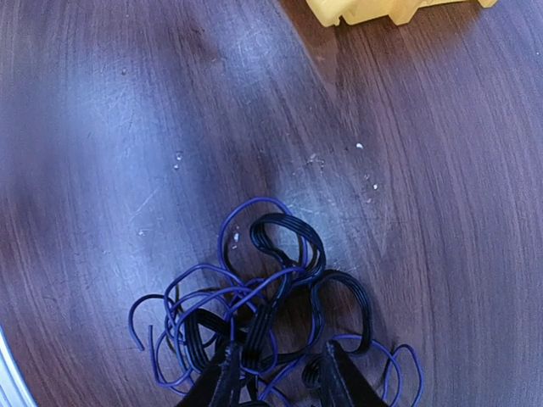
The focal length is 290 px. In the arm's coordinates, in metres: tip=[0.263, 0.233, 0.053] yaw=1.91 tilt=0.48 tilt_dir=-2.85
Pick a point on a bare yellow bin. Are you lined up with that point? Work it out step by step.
Bare yellow bin: pixel (355, 12)
Going straight down, the gripper lands at: (277, 317)
Error right in the image ≈ 0.043 m
Error up in the image ≈ 0.155 m
Image right, in the arm's axes = (cos(yaw), sin(yaw)) = (cos(1.91), sin(1.91)) = (-0.333, 0.943)
Image up, in the arm's axes = (-sin(yaw), cos(yaw)) = (-0.943, -0.333)
Move = error right × image right + error up × image up = 0.043 × (-0.333, 0.943) + 0.155 × (-0.943, -0.333) = (-0.160, -0.011) m
Goal = tip + move = (0.263, 0.233) + (-0.160, -0.011) = (0.103, 0.222) m
Length of the move = √((-0.160)² + (-0.011)²) = 0.160 m
Lined up (within 0.02 m)? 0.160 ≥ 0.02, so no
